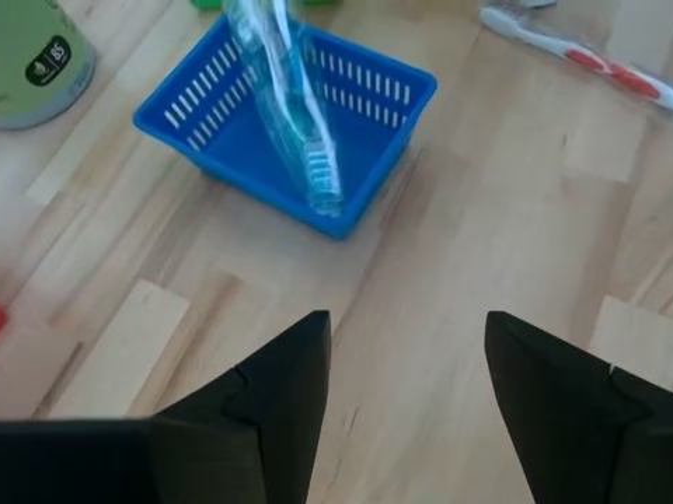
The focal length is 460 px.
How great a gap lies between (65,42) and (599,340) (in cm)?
41.8

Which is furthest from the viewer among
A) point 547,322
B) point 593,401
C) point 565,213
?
point 565,213

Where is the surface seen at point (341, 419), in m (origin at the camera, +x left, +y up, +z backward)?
(-0.003, -0.095, -0.255)

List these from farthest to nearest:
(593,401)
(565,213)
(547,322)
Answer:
1. (565,213)
2. (547,322)
3. (593,401)

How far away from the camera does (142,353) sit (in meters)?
0.286

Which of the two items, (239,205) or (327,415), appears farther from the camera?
(239,205)

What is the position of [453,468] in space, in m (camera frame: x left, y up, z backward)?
(-0.063, -0.116, -0.237)

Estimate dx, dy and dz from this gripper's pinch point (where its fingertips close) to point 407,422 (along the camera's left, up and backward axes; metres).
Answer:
(-0.021, -0.075, -0.141)

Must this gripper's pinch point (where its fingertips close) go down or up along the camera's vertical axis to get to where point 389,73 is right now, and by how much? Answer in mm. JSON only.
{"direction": "up", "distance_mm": 130}

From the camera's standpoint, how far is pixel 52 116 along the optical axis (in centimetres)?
36.6

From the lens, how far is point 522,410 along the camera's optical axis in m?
0.083

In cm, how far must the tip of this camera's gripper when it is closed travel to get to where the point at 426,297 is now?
17.0

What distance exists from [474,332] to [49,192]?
0.313m

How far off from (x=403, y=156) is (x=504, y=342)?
0.238 meters

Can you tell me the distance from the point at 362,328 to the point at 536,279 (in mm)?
110

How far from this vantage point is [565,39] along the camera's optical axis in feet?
1.057

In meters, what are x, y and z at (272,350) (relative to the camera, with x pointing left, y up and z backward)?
(0.012, -0.018, -0.084)

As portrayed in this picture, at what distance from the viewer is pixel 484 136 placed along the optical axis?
309 mm

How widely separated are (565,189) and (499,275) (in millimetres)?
76

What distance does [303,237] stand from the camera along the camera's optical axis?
0.300 metres

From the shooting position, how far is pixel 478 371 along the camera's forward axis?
9.98 inches

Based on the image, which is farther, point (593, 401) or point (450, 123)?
point (450, 123)

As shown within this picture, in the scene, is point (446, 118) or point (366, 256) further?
point (446, 118)

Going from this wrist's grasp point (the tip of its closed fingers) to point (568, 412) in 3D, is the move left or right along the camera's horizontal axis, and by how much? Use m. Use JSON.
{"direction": "right", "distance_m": 0.018}

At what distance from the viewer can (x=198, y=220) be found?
1.036ft

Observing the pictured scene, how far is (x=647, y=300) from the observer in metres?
0.254

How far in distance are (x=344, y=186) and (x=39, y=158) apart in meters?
0.234
